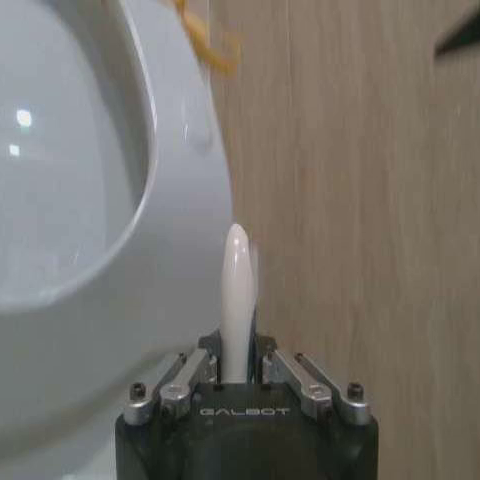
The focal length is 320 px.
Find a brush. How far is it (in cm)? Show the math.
Location: (238, 300)
Edges: (221, 303), (255, 304)
Span in the image = sqrt((255 - 221)^2 + (304 - 303)^2) = 34 px
Actual span: about 2.1 cm
Depth = focal length * actual span / span in the image = 320 * 2.1 / 34 = 19.8 cm
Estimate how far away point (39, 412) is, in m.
0.206
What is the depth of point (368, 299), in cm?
54.9
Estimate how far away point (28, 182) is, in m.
0.286
